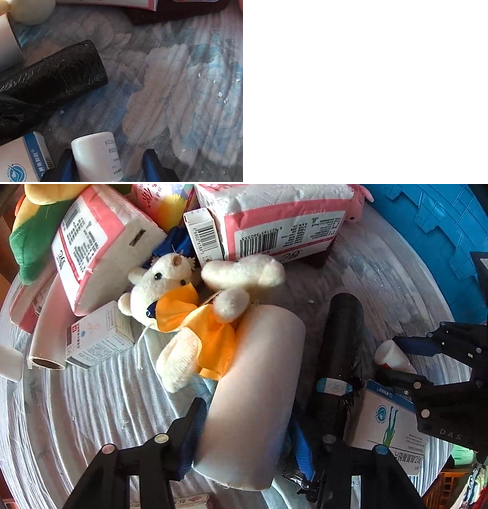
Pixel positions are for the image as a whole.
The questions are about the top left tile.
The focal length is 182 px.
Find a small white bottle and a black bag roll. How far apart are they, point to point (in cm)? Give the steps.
Small white bottle: pixel (99, 170), depth ≈ 9.9 cm
Black bag roll: pixel (43, 94), depth ≈ 11.3 cm
Difference in the image plane ≈ 5.8 cm
Depth difference = 11.3 - 9.9 = 1.4 cm
Distance = √(difference in the image plane² + depth difference²) = √(5.8² + 1.4²) = 6.0 cm
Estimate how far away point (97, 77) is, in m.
0.120
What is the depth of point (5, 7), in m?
0.122
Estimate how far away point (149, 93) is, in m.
0.139
